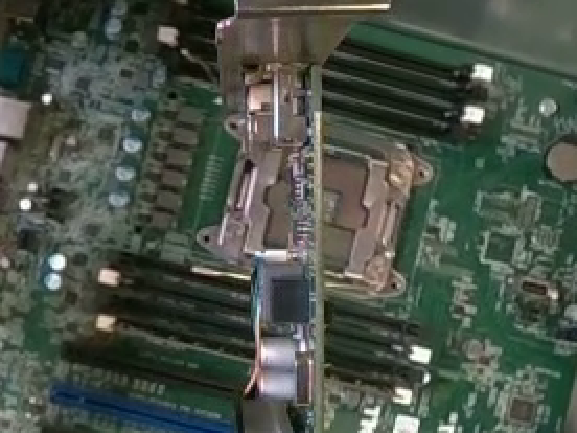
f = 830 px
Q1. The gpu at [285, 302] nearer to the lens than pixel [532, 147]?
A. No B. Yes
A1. B. Yes

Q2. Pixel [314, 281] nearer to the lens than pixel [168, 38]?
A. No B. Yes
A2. B. Yes

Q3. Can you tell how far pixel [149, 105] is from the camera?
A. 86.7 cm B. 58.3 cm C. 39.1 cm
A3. C. 39.1 cm

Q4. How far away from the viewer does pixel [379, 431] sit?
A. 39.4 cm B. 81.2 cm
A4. A. 39.4 cm

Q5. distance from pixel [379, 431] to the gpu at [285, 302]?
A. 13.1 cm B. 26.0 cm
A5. B. 26.0 cm

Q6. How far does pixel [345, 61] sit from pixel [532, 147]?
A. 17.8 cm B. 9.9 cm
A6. B. 9.9 cm

